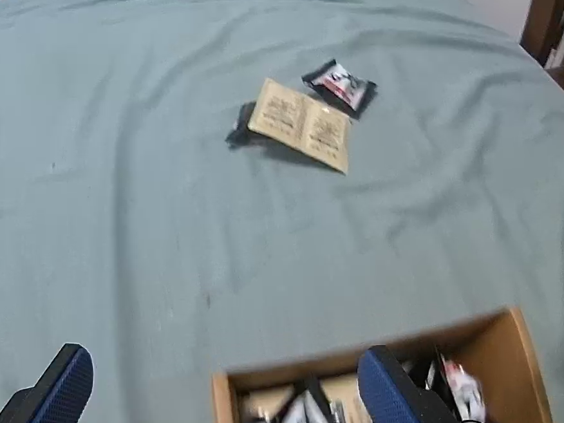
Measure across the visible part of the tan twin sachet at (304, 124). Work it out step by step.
Physical size ≈ 9.0 cm
Endpoints: (255, 102), (347, 144)
Size in pixels = sqrt((347 - 255)^2 + (144 - 102)^2) = 101 px
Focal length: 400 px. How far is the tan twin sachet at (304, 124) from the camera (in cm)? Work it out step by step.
Distance = focal length * physical size / size in pixels = 400 * 9.0 / 101 = 35.6 cm
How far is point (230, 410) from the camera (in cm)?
16.7
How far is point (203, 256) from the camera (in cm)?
29.2
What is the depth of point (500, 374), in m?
0.185
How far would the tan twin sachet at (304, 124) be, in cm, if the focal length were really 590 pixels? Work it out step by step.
Distance = focal length * physical size / size in pixels = 590 * 9.0 / 101 = 52.6 cm
